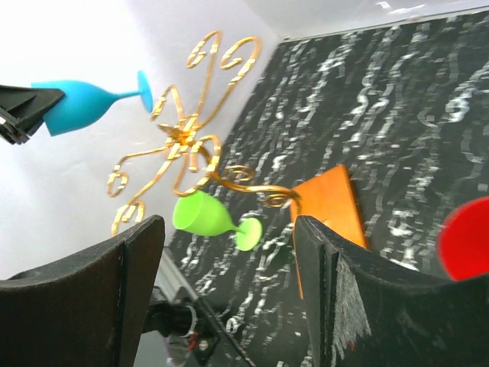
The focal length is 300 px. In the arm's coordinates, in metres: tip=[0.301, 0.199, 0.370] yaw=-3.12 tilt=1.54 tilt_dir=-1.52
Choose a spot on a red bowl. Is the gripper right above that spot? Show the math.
Red bowl: at (464, 236)
Where the gripper would land: (441, 325)
Error right in the picture ≈ 0.073 m
Error up in the picture ≈ 0.039 m
Picture right, in the arm's axes = (cos(yaw), sin(yaw)) = (cos(-3.12), sin(-3.12)) = (-1.000, -0.022)
Picture up, in the arm's axes = (-sin(yaw), cos(yaw)) = (0.022, -1.000)
Move = error right × picture right + error up × picture up = 0.073 × (-1.000, -0.022) + 0.039 × (0.022, -1.000) = (-0.072, -0.041) m
Goal = tip + move = (0.301, 0.199) + (-0.072, -0.041) = (0.229, 0.158) m
Distance to move = √((-0.072)² + (-0.041)²) = 0.083 m
Lined up (within 0.02 m)? 0.083 ≥ 0.02, so no
